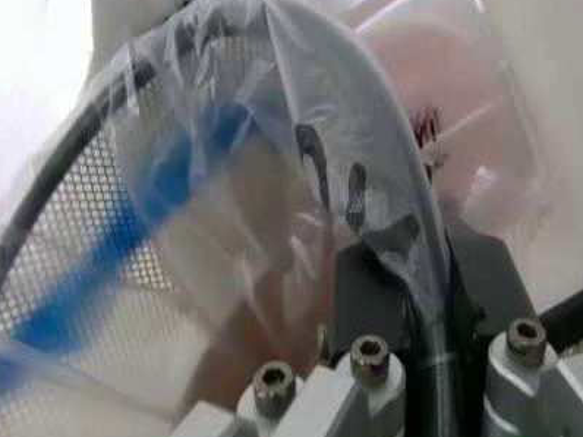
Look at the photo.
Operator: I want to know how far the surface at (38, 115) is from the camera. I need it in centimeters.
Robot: 46.8 cm
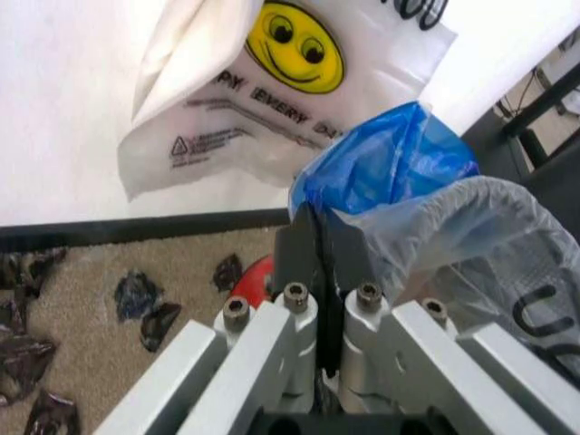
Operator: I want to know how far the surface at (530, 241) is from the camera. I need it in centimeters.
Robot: 18.4 cm
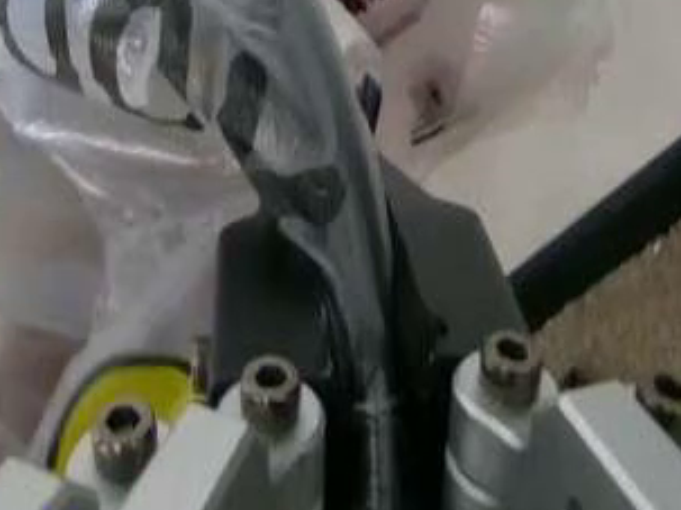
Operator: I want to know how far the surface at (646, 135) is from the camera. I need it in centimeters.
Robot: 49.2 cm
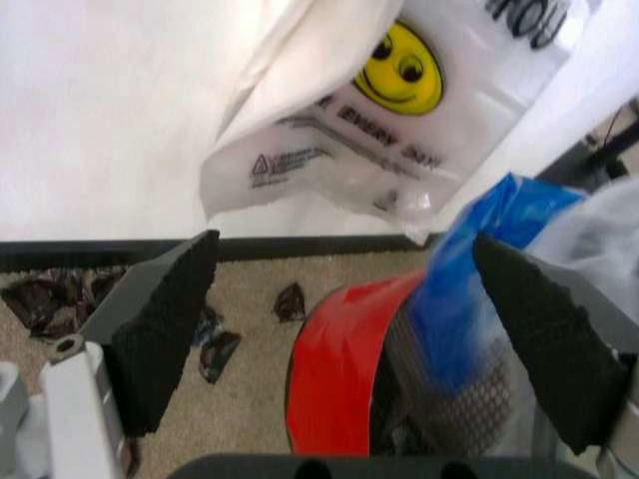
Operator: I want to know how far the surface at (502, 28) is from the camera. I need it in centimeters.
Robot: 27.6 cm
